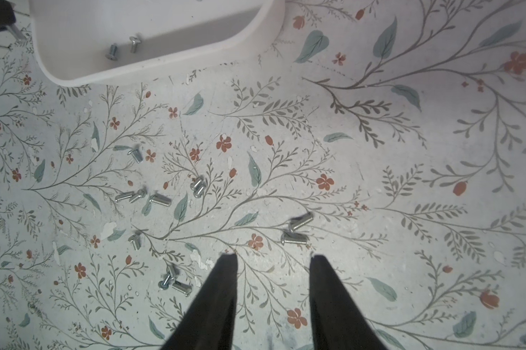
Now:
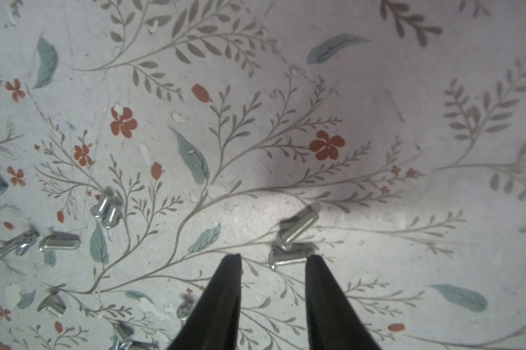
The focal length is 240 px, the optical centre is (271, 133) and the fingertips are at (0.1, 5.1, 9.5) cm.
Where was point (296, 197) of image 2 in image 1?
[304, 206]
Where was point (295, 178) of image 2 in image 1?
[305, 195]
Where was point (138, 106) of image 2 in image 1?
[235, 138]
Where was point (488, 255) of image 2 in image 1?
[398, 264]
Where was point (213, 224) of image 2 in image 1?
[254, 210]
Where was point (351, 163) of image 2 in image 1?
[335, 194]
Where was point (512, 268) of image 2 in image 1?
[410, 275]
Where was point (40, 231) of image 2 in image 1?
[148, 191]
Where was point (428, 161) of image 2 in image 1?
[372, 203]
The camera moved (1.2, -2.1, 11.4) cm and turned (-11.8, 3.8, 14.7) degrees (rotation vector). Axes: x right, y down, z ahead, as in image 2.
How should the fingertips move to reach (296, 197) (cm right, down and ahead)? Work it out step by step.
Same point in image 1: (304, 206)
Lens distortion: small
With the camera's turn undone = (304, 206) rotated by (11.8, -3.8, -14.7) degrees = (298, 146)
Shift in y = 146 - 197 = -51 px
Pixels from centre = 146 - 133 = 13 px
Depth = (focal length * move down - pixels from centre * move ahead) / shift = (240 * (-2.1) - 13 * 11.4) / (-51) = (-504 - 148.2) / (-51) = -652.2 / (-51) = 12.8 cm
Right of the camera: about 1.4 cm
Down from the camera: about 3.2 cm
Offset = (right, down, depth) - fingertips = (1.4, 3.2, 12.8) - (0.1, 5.1, 9.5) = (1.3, -1.9, 3.3) cm
Between the fingers? no
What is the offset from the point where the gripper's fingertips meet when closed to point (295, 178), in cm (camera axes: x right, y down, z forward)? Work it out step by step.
Same point in image 1: (305, 195)
Lens distortion: small, but non-square pixels can throw off triangulation
Estimated depth: about 11.7 cm
Right of the camera = (x - centre x) * depth / focal length = (295 - 271) * 11.7 / 240 = 1.2 cm
Down from the camera = (y - centre y) * depth / focal length = (178 - 133) * 11.7 / 240 = 2.2 cm
Offset = (right, down, depth) - fingertips = (1.2, 2.2, 11.7) - (0.1, 5.1, 9.5) = (1.1, -2.9, 2.2) cm
Between the fingers? no
